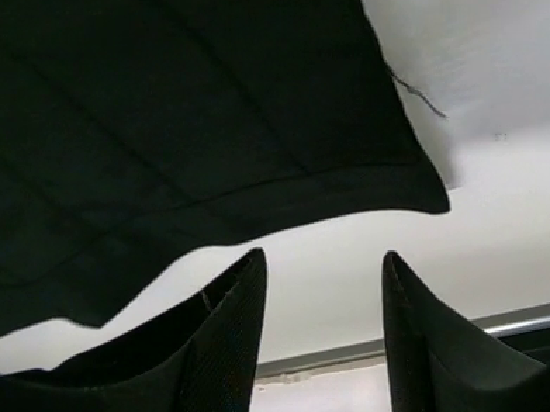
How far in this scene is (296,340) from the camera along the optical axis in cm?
29.7

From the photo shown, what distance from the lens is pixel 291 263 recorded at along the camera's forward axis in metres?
0.233

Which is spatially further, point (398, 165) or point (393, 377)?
point (398, 165)

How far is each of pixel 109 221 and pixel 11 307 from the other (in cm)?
11.1

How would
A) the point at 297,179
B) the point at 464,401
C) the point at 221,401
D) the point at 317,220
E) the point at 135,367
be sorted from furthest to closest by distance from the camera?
1. the point at 317,220
2. the point at 297,179
3. the point at 221,401
4. the point at 135,367
5. the point at 464,401

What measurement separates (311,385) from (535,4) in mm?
259

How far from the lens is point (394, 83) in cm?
15.0

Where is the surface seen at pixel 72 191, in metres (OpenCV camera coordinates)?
(-0.064, -0.005, 0.186)

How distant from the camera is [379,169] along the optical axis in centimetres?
17.1

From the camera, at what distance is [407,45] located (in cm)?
14.0

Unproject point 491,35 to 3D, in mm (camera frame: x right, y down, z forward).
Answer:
(55, -44, 135)

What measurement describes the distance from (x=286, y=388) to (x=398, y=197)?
191mm

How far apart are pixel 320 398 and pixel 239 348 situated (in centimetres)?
24.8

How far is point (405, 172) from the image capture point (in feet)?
0.572

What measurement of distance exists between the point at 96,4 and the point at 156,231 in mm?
89

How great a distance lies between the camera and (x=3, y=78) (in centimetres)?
15.3

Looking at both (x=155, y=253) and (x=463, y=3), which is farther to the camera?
(x=155, y=253)

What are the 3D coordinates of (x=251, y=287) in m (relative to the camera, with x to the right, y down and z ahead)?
(-0.005, 0.019, 0.132)

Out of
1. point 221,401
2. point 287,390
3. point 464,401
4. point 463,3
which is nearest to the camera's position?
point 464,401

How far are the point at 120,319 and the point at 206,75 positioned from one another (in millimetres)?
180

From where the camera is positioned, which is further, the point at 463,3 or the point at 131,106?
the point at 131,106

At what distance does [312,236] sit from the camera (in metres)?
0.215

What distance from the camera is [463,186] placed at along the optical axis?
18.3 centimetres
